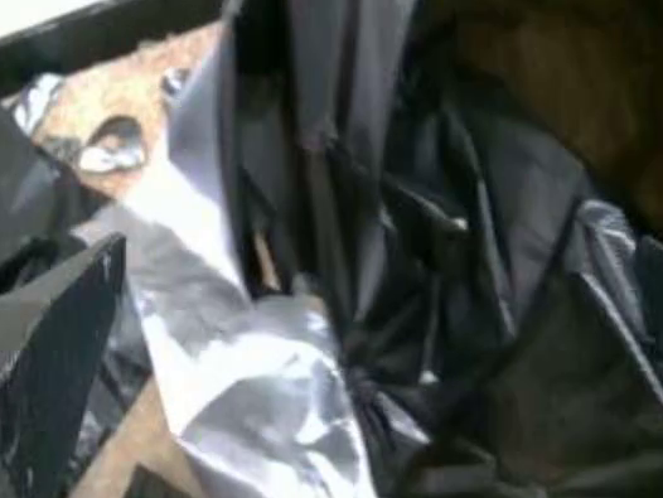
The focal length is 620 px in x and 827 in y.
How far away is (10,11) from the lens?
568 millimetres

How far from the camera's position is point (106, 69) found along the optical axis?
23.94 inches

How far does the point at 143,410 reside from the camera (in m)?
0.458

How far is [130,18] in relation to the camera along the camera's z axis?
59.5cm

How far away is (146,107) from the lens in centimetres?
58.2

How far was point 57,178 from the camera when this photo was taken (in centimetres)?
53.3

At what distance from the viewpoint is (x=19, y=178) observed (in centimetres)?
52.5

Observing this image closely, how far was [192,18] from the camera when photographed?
23.83 inches

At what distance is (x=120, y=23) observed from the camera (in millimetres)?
596
